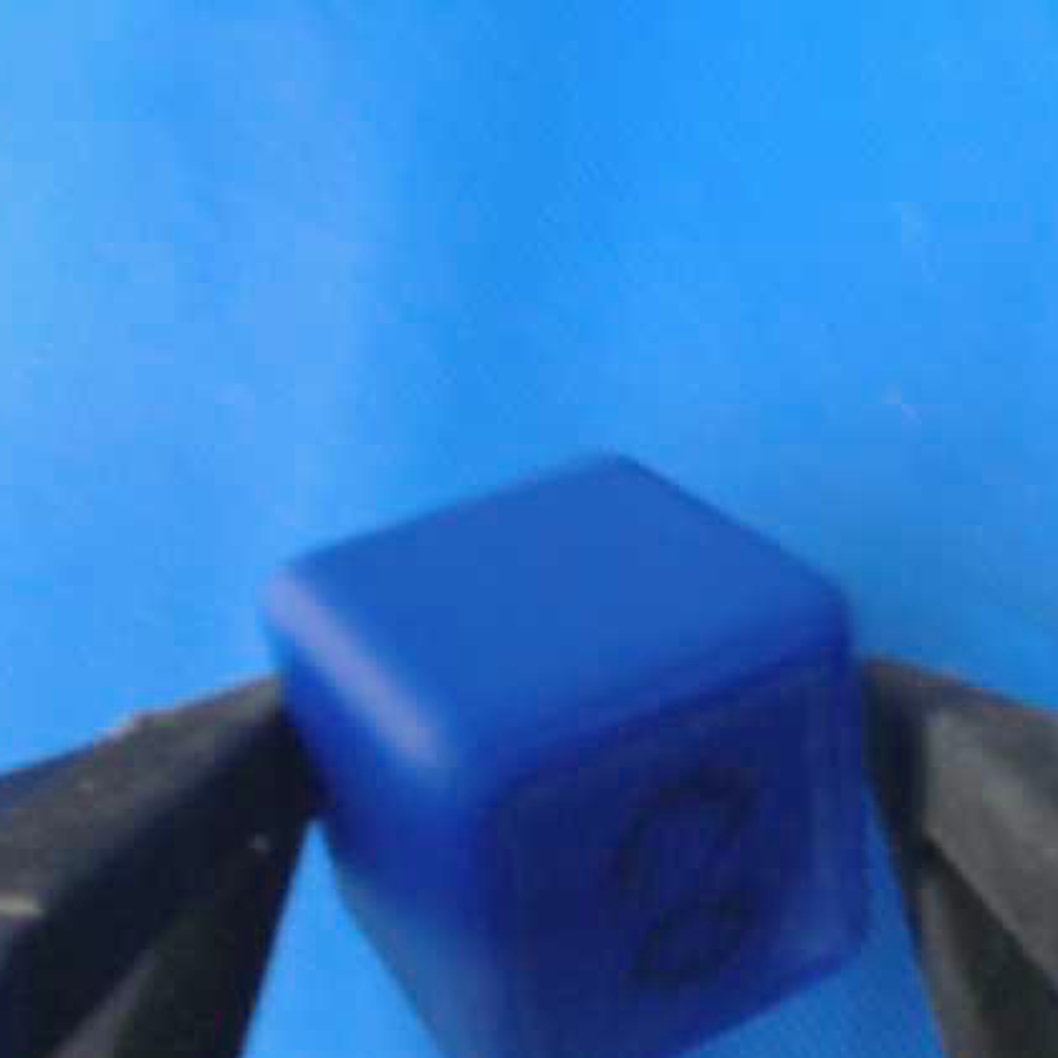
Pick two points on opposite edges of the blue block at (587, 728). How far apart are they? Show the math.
Actual size: about 4.9 cm
Endpoints: (511, 489), (690, 1047)
Size in the image = sqrt((690 - 511)^2 + (1047 - 489)^2) = 586 px
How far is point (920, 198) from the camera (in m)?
0.200
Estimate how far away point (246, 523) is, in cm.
19.7
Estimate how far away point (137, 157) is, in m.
0.209
